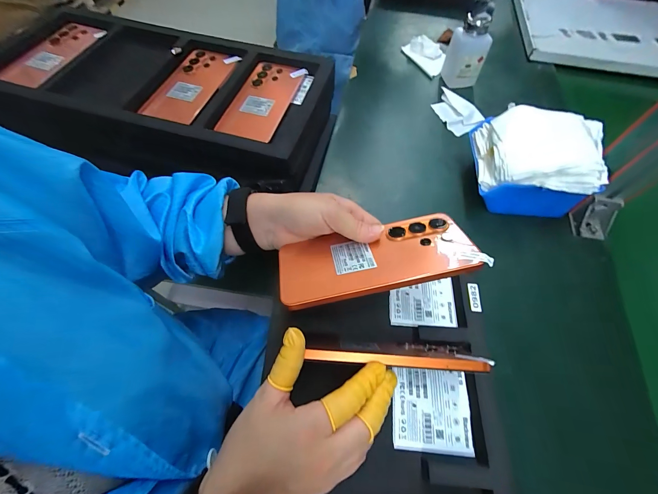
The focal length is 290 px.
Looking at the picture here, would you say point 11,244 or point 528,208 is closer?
point 11,244

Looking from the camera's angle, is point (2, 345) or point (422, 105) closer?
point (2, 345)

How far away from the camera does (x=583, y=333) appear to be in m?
0.357

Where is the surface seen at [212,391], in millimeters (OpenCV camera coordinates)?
(-121, 150, 304)

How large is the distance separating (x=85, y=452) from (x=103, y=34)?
0.626 m

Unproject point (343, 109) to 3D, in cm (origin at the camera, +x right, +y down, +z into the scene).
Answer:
(2.6, -23.9, 50.9)

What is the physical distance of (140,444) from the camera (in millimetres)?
189

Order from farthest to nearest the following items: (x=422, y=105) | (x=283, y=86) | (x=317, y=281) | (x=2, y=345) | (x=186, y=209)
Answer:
(x=422, y=105)
(x=283, y=86)
(x=186, y=209)
(x=317, y=281)
(x=2, y=345)

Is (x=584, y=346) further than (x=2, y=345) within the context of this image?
Yes

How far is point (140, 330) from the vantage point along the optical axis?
227 mm

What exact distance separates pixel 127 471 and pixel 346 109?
1.726ft

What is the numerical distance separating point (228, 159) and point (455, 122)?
37.1 centimetres

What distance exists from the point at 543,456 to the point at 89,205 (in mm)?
503

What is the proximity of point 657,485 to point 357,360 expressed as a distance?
32.0 cm

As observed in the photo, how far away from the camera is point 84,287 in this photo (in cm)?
19.4

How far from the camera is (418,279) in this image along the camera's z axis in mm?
235

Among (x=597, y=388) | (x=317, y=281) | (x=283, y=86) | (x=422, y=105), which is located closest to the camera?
(x=317, y=281)

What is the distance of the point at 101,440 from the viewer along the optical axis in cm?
16.8

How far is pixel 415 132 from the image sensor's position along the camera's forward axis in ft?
1.607

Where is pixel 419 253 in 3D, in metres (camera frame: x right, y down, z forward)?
(0.079, 0.006, 0.253)

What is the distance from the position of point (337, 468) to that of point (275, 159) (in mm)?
310

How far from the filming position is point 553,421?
1.110 feet

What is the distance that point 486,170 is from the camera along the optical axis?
0.374 meters
